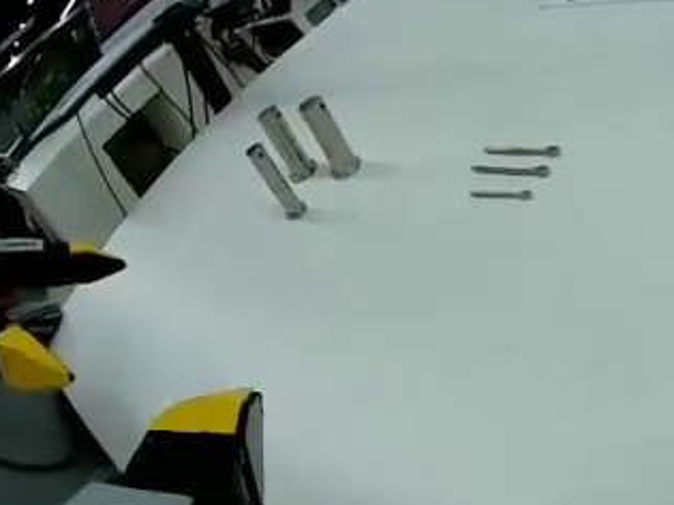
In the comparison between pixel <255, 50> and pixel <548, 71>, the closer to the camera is pixel <548, 71>.
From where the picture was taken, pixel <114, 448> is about 28.0 centimetres away.
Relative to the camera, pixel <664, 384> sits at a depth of 13.9 centimetres.
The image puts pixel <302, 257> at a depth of 30.8 centimetres.
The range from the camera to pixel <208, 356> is 29.1 centimetres.
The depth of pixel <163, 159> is 243.6 centimetres.
